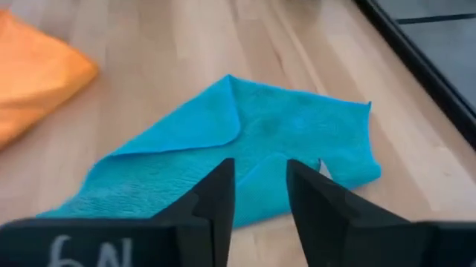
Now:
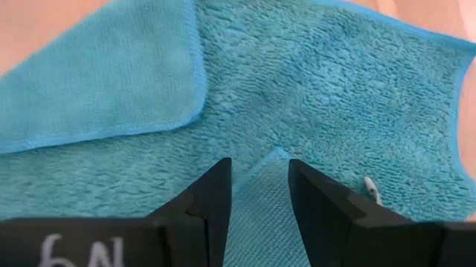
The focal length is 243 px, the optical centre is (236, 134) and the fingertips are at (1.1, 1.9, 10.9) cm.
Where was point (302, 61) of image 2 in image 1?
[283, 116]
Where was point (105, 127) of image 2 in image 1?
[193, 143]
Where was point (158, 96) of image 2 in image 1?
[217, 130]
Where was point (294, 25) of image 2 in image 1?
[277, 102]
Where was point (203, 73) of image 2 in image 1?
[238, 121]
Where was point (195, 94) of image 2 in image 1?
[234, 129]
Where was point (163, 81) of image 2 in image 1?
[219, 124]
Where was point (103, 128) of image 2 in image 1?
[192, 144]
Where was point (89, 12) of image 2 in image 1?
[189, 98]
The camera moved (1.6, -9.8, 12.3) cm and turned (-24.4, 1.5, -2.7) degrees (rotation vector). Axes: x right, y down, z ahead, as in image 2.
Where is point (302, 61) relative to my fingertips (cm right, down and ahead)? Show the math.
In image 1: (283, 116)
Lens distortion: small
With the camera's turn undone = (283, 116) rotated by (24.4, -1.5, 2.7) degrees = (286, 4)
Disparity in y = 4 - 61 = -57 px
Pixels from centre = 4 - 134 = -130 px
Depth = (focal length * move down - pixels from centre * move ahead) / disparity = (243 * (-9.8) - (-130) * 12.3) / (-57) = (-2381.4 - (-1599)) / (-57) = -782.4 / (-57) = 13.7 cm
Right of the camera = (x - centre x) * depth / focal length = (302 - 236) * 13.7 / 243 = 3.7 cm
Down from the camera = (y - centre y) * depth / focal length = (61 - 134) * 13.7 / 243 = -4.1 cm
From the fingertips = (right, down, depth) - fingertips = (3.7, -4.1, 13.7) - (1.1, 1.9, 10.9) = (2.6, -6.0, 2.8) cm
Would the fingertips close on that exact spot? no
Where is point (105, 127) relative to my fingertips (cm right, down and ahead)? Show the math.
In image 1: (193, 143)
Lens distortion: small
With the camera's turn undone = (193, 143) rotated by (24.4, -1.5, 2.7) degrees = (185, 32)
Disparity in y = 32 - 127 = -95 px
Pixels from centre = 32 - 134 = -102 px
Depth = (focal length * move down - pixels from centre * move ahead) / disparity = (243 * (-9.8) - (-102) * 12.3) / (-95) = (-2381.4 - (-1254.6)) / (-95) = -1126.8 / (-95) = 11.9 cm
Right of the camera = (x - centre x) * depth / focal length = (105 - 236) * 11.9 / 243 = -6.4 cm
Down from the camera = (y - centre y) * depth / focal length = (127 - 134) * 11.9 / 243 = -0.3 cm
From the fingertips = (right, down, depth) - fingertips = (-6.4, -0.3, 11.9) - (1.1, 1.9, 10.9) = (-7.5, -2.2, 1.0) cm
Would the fingertips close on that exact spot? no
